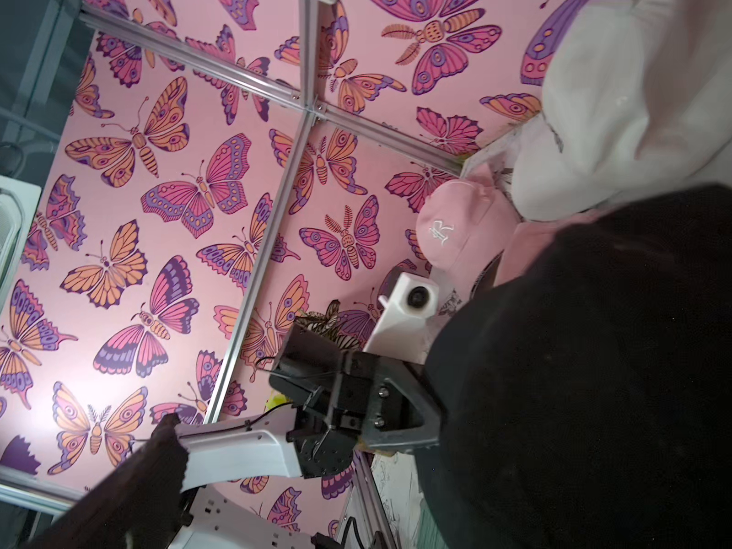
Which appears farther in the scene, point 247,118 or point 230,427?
point 247,118

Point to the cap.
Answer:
(610,379)

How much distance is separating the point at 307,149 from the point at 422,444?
2.303 ft

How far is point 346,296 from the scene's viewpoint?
2.584ft

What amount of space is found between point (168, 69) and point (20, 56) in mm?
2320

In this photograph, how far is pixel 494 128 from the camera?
65.4 cm

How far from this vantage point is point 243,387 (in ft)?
2.441

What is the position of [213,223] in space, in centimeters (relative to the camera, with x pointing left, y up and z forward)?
(37.8, 11.7, 72.1)

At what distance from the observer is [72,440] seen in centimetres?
66.9

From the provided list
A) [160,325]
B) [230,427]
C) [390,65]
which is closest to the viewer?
[230,427]

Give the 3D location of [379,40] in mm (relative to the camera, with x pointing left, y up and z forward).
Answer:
(-20, 368, 520)

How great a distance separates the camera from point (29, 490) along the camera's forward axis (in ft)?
2.084

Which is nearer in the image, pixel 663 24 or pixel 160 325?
pixel 663 24

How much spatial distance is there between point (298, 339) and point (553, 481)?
250 mm

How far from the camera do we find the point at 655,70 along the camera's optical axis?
282 millimetres

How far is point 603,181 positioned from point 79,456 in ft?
3.629

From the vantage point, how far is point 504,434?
124 millimetres

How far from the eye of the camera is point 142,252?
69.2cm
